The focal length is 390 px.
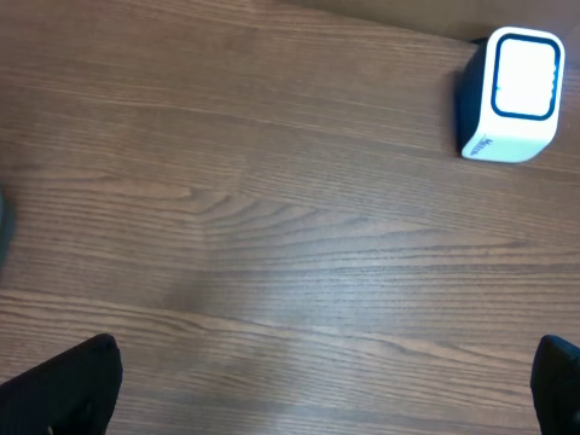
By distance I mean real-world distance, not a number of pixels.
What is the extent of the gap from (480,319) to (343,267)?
6.13 inches

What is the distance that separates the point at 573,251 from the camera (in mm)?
425

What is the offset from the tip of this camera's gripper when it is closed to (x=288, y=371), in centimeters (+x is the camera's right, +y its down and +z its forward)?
(-0.8, 11.3, 27.9)

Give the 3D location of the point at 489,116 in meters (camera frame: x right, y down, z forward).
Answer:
(0.207, -0.105, 0.390)

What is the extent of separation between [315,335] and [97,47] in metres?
0.39

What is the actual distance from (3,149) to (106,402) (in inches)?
16.40

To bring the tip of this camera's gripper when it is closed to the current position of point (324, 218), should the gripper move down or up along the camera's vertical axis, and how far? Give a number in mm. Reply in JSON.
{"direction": "up", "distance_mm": 33}

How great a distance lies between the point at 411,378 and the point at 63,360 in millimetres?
366

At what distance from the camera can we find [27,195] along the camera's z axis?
40.3cm

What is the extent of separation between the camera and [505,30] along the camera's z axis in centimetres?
38.5

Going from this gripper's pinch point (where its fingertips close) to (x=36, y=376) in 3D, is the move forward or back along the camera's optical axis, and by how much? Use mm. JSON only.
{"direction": "back", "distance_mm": 20}

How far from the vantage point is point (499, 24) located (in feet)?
1.50

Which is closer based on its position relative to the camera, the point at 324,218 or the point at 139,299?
the point at 139,299

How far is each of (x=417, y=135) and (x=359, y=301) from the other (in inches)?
8.06

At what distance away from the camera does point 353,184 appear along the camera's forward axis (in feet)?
1.41

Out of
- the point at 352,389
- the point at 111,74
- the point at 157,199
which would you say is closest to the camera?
the point at 352,389

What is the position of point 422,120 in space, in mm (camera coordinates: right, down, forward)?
(158, -116, 455)

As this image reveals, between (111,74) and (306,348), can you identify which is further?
(111,74)

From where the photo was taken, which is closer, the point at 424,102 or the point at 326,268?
the point at 326,268

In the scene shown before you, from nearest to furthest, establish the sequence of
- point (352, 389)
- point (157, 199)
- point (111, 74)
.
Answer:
point (352, 389) < point (157, 199) < point (111, 74)

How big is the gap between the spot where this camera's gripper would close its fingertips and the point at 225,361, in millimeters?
304

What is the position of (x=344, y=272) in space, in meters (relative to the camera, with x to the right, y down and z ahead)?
(0.057, 0.057, 0.402)

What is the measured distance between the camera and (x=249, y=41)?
0.47 metres

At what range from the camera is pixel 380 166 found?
43.6 cm

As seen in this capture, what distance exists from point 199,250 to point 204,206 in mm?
47

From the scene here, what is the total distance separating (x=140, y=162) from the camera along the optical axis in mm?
419

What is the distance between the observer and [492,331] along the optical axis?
15.56 inches
